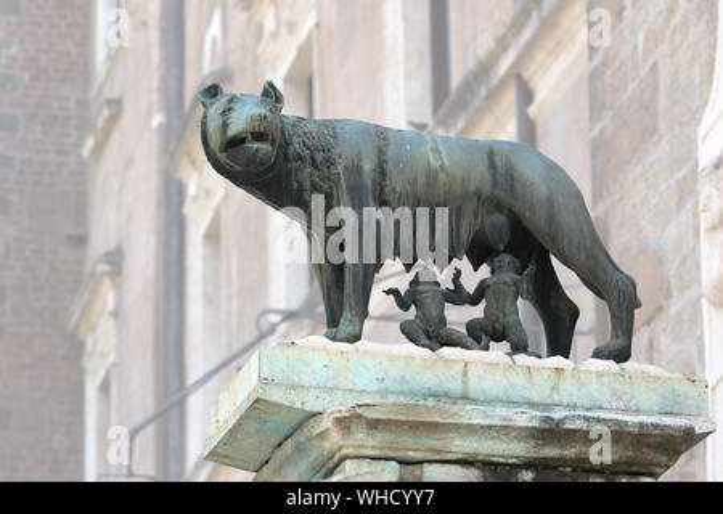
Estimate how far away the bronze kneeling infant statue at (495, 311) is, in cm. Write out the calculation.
Edges: (509, 254), (510, 352)
Real size ≈ 23.4 cm
Size in the image = √((510 - 509)² + (352 - 254)²) = 98 px
Focal length ≈ 4420 px
Distance = focal length × real size / size in the image = 4420 × 23.4 / 98 = 1055.4 cm
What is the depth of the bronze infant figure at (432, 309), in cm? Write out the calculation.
Edges: (424, 267), (460, 348)
Real size ≈ 20.7 cm
Size in the image = √((460 - 424)² + (348 - 267)²) = 89 px
Distance = focal length × real size / size in the image = 4420 × 20.7 / 89 = 1028.0 cm
